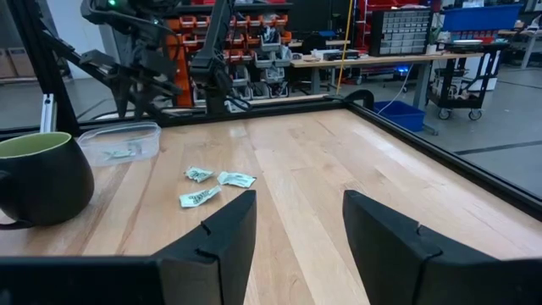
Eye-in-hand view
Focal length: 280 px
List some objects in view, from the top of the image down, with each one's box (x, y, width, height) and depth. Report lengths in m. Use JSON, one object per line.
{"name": "blue plastic bin", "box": [443, 4, 80, 27], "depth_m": 2.453}
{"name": "gray storage bin", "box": [261, 36, 20, 16], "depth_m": 2.204}
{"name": "gray storage bin", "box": [274, 46, 18, 21], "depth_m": 2.273}
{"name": "cardboard box", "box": [0, 49, 16, 29], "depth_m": 4.580}
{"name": "gray storage bin", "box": [254, 53, 20, 16], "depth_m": 2.221}
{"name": "gray storage bin", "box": [262, 67, 23, 16], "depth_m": 2.322}
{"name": "gray storage bin", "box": [251, 82, 19, 18], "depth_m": 2.434}
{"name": "blue plastic bin", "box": [374, 101, 51, 31], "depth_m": 2.592}
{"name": "wooden workbench", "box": [0, 110, 542, 195], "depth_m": 0.487}
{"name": "clear plastic container", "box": [77, 122, 84, 44], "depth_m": 0.583}
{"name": "black mug", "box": [0, 132, 94, 98], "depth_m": 0.325}
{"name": "white green packet", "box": [185, 166, 28, 17], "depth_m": 0.461}
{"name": "white green packet", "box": [218, 172, 38, 16], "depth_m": 0.443}
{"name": "white green packet", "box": [180, 186, 41, 22], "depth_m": 0.396}

